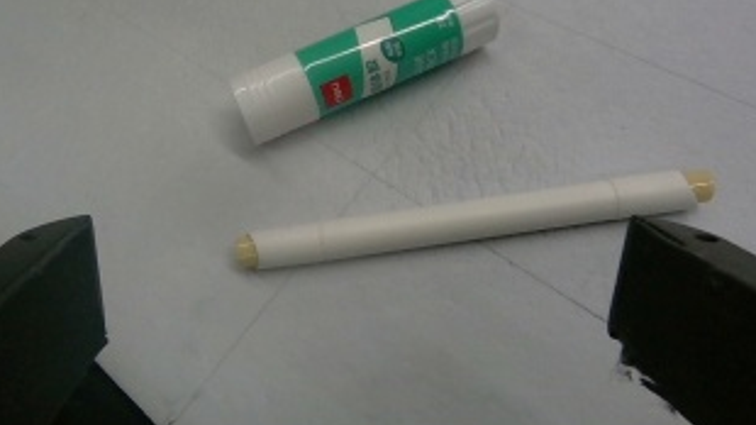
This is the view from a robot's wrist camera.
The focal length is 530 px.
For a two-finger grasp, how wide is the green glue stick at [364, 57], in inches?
Roughly 1.0 in.

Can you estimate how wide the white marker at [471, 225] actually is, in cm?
It measures about 1.2 cm.

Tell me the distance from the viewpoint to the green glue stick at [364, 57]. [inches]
Estimated at 7.2 in.

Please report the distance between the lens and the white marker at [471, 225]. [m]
Looks like 0.168 m.

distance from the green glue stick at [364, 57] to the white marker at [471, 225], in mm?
It's about 68 mm.

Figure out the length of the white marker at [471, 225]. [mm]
Somewhere around 149 mm.

